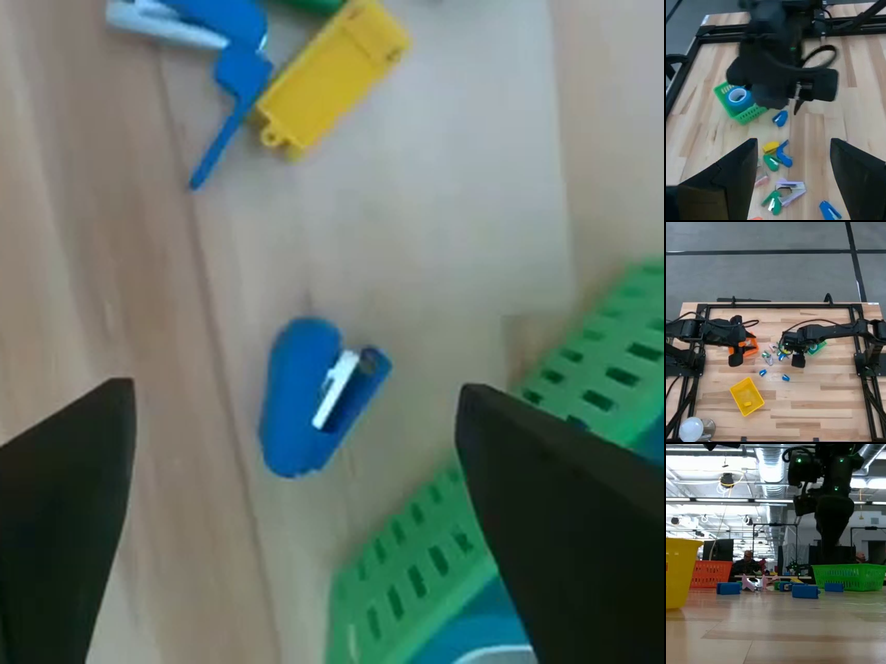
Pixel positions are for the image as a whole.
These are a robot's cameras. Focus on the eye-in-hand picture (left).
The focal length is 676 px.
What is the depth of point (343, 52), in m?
0.146
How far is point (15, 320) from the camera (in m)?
0.174
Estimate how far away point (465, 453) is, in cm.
10.1
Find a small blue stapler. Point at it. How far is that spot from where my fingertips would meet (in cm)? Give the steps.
Where the fingertips would meet: at (300, 407), depth ~ 10.9 cm
Small blue stapler: at (309, 399), depth ~ 16.6 cm
Ahead = object depth - fingertip depth = 16.6 - 10.9 = 5.7 cm
Right of the fingertips ~ 0.8 cm
Down from the fingertips ~ 0.8 cm
Distance = sqrt(ahead**2 + right**2 + down**2) = sqrt(5.7**2 + 0.8**2 + 0.8**2) = 5.8 cm
